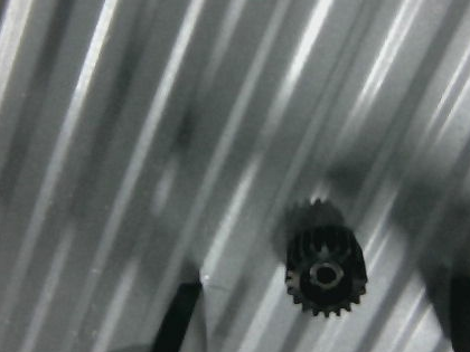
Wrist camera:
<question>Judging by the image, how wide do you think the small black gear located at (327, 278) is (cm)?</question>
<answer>2.0 centimeters, roughly.</answer>
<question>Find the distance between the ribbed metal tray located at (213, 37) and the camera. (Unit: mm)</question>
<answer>It's 131 millimeters away.</answer>
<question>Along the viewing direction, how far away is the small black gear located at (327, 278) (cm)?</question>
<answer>Estimated at 13.5 centimeters.</answer>
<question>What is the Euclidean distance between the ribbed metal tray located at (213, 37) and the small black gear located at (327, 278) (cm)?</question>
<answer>I get 6.9 centimeters.</answer>
